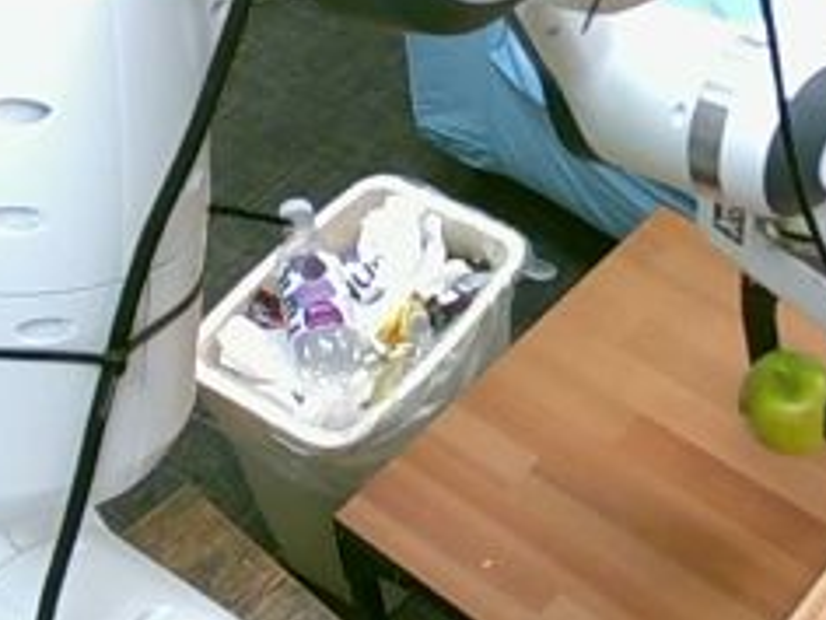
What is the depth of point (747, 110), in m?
0.708
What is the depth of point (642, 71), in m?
0.741
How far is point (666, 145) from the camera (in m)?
0.741
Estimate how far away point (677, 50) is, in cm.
73.6
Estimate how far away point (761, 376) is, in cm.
98.3
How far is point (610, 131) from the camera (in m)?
0.759
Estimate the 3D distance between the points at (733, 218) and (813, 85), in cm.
23.4
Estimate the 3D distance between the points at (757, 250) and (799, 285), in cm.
4.3
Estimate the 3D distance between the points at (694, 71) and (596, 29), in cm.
5.6
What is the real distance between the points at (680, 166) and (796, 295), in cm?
19.0
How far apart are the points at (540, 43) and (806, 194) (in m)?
0.160
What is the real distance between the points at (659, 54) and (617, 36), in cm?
2.6
